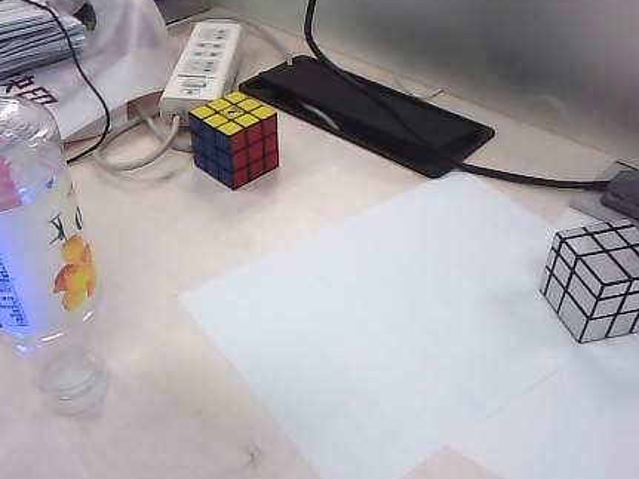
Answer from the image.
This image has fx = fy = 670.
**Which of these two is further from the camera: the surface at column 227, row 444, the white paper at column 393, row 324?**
white paper at column 393, row 324

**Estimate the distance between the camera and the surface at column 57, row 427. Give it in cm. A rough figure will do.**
42

